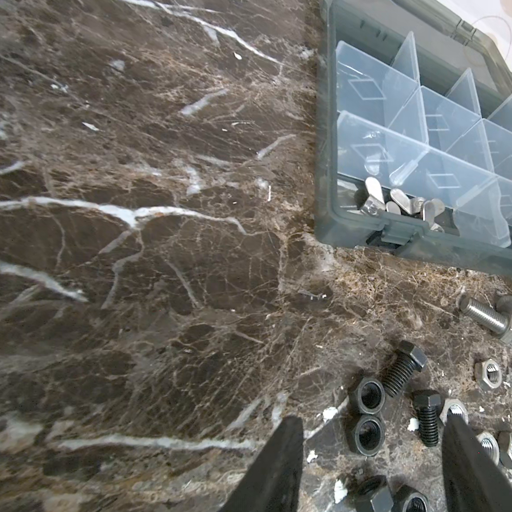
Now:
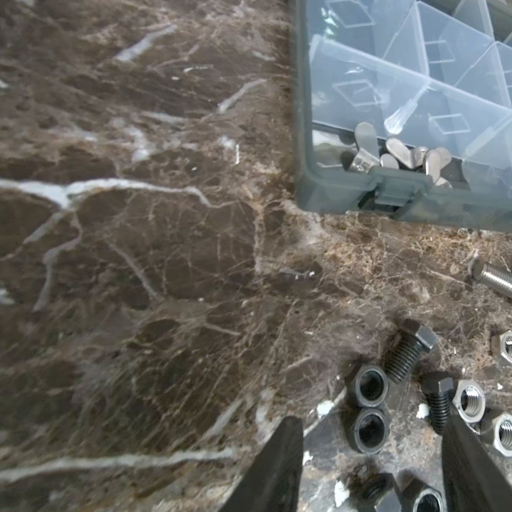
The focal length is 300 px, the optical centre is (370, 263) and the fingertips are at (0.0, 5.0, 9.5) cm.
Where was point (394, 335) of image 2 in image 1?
[391, 354]
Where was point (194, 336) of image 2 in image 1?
[226, 341]
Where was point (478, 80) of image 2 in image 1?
[467, 146]
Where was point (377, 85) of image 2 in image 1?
[386, 147]
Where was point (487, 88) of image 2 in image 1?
[475, 153]
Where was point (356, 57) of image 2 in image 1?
[372, 127]
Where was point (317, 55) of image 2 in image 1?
[343, 124]
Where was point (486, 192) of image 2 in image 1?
[473, 237]
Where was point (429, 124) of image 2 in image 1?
[426, 179]
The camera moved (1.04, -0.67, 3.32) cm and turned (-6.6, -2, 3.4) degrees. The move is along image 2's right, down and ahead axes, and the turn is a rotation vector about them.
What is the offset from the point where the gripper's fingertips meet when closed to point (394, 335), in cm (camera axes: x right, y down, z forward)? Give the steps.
Match in image 1: (391, 354)
Lens distortion: small
Without the rotation = (391, 354) rotated by (6.6, 2, -3.4) degrees = (405, 316)
Parallax in y = 316 - 335 = -19 px
Pixels from centre = 316 - 263 = 53 px
Depth = (focal length * move down - pixels from centre * move ahead) / parallax = (300 * (-0.67) - 53 * 3.32) / (-19) = (-201 - 175.96) / (-19) = -376.96 / (-19) = 19.8 cm
Right of the camera: about 1.5 cm
Down from the camera: about 4.4 cm
Offset = (right, down, depth) - fingertips = (1.5, 4.4, 19.8) - (0.0, 5.0, 9.5) = (1.5, -0.6, 10.3) cm
Between the fingers? no
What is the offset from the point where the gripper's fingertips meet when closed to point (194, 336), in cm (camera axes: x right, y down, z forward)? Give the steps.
Match in image 1: (226, 341)
Lens distortion: small
Without the rotation = (226, 341) rotated by (6.6, 2, -3.4) degrees = (246, 312)
Parallax in x = 246 - 194 = 52 px
Pixels from centre = 246 - 370 = -124 px
Depth = (focal length * move right - pixels from centre * move ahead) / parallax = (300 * 1.04 - (-124) * 3.32) / 52 = (312 - (-411.68)) / 52 = 723.68 / 52 = 13.9 cm
Right of the camera: about -8.2 cm
Down from the camera: about 3.2 cm
Offset = (right, down, depth) - fingertips = (-8.2, 3.2, 13.9) - (0.0, 5.0, 9.5) = (-8.2, -1.8, 4.4) cm
Between the fingers? no
